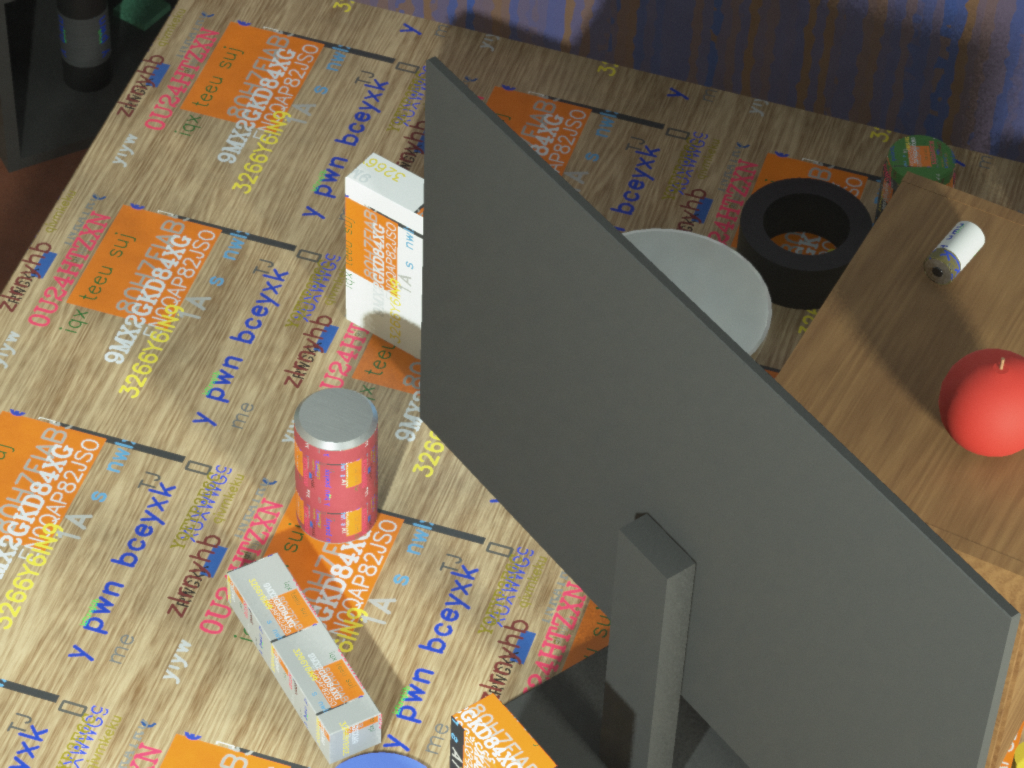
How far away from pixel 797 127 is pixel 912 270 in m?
0.495

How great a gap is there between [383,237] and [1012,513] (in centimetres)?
61.9

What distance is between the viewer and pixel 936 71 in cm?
291.2

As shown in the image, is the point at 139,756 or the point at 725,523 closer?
the point at 725,523

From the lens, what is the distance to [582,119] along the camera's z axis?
297.6 cm

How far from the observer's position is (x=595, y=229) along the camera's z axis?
7.142 feet

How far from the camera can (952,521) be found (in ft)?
7.668

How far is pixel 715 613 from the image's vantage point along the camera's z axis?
2274 mm

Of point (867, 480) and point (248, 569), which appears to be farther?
point (248, 569)

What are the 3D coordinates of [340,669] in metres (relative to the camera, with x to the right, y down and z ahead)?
(-0.131, 0.218, 2.494)

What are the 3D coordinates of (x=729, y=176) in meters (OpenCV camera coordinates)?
(0.196, -0.187, 2.931)

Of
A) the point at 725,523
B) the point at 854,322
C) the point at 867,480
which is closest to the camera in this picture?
the point at 867,480

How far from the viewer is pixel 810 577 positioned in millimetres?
2138

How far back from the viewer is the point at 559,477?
7.834 ft

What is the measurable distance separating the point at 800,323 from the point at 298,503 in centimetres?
48.6

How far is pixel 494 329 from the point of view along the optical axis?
2.371m

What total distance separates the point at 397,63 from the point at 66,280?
1.320 ft

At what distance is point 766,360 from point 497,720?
23.50 inches

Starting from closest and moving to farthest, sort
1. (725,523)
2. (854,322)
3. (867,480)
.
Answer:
(867,480) < (725,523) < (854,322)

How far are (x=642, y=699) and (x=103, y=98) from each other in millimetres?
1755

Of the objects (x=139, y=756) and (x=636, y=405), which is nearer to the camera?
(x=636, y=405)

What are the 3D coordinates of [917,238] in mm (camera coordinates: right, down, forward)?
(315, -113, 2531)

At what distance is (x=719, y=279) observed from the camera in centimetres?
278.4
